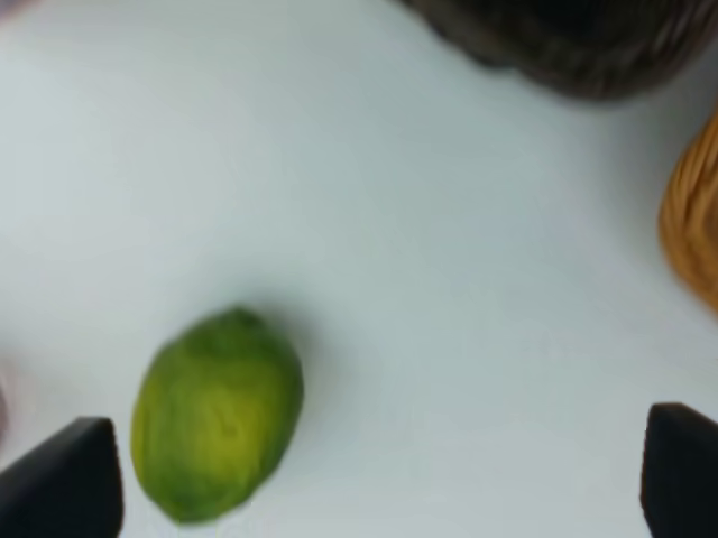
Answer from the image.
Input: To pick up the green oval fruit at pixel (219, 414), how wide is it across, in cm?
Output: roughly 7.3 cm
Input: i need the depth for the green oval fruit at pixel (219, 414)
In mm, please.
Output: roughly 230 mm
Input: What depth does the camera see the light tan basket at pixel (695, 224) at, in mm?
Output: roughly 234 mm
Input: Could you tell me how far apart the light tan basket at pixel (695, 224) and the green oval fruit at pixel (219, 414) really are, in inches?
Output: roughly 6.9 in
